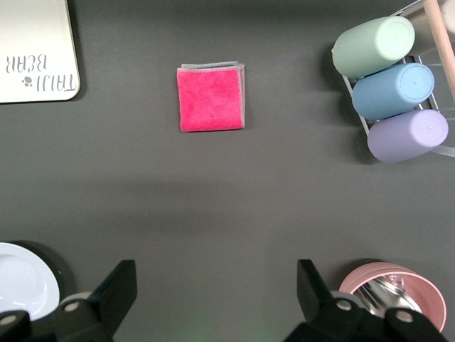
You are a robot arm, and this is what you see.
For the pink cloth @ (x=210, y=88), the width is 12cm.
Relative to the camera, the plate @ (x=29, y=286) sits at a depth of 62cm.
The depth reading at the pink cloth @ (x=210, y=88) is 50cm.
